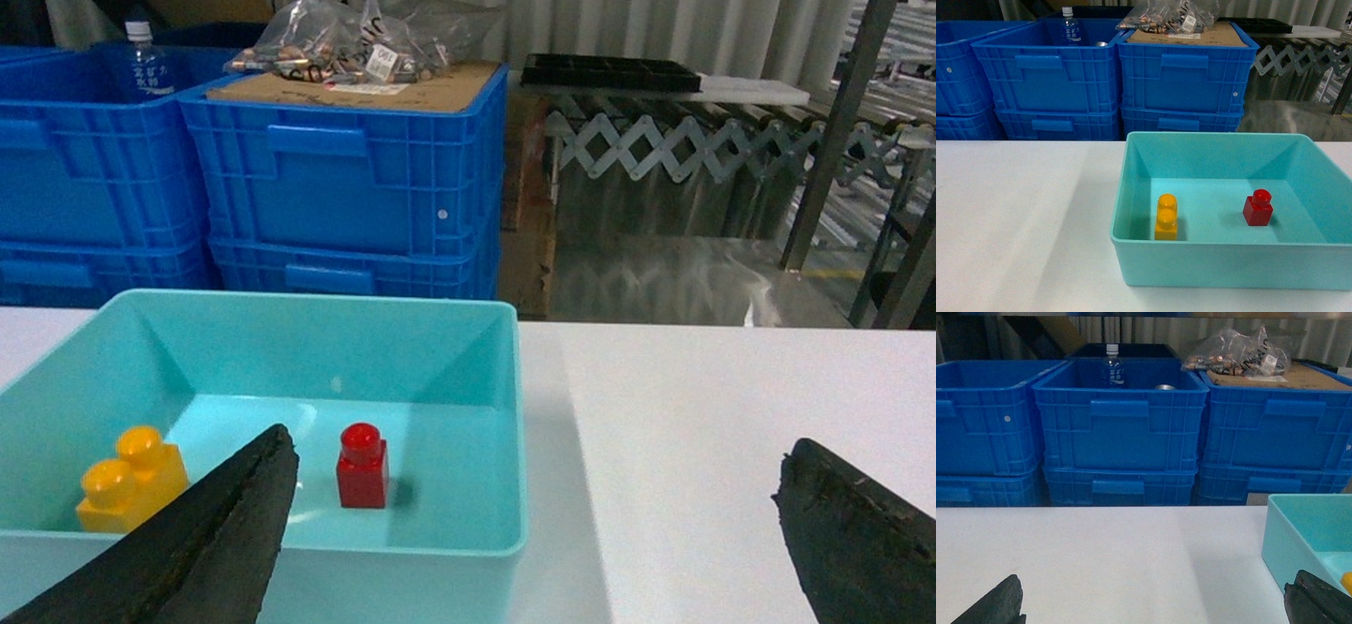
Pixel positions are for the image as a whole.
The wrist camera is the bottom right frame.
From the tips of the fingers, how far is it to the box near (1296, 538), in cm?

About 33.7 cm from the box near (1296, 538).

